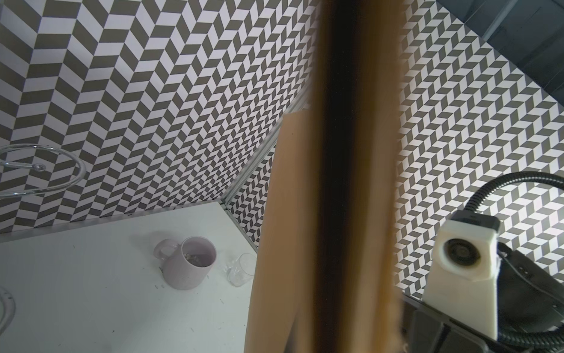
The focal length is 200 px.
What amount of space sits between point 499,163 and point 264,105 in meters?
0.673

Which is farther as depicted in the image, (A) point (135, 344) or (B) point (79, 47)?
(A) point (135, 344)

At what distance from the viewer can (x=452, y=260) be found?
134 millimetres

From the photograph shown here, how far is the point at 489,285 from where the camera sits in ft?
0.398

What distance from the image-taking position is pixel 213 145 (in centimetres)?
61.1

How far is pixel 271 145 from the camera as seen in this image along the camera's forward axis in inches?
30.20

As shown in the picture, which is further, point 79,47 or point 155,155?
point 155,155

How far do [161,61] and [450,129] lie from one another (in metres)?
0.709

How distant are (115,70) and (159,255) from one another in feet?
1.231

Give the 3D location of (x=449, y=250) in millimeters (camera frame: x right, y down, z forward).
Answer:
(125, 51, 136)

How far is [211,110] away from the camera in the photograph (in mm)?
517

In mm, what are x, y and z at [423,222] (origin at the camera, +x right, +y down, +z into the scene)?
(434, 132, 571)

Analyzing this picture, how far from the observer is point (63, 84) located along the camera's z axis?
32.5 cm

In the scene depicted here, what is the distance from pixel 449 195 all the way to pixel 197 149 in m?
0.728

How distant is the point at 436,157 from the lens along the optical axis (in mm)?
556

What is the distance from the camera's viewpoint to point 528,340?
0.143 metres

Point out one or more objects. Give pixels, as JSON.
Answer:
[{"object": "clear glass", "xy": [240, 270]}]

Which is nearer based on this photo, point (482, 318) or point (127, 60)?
point (482, 318)
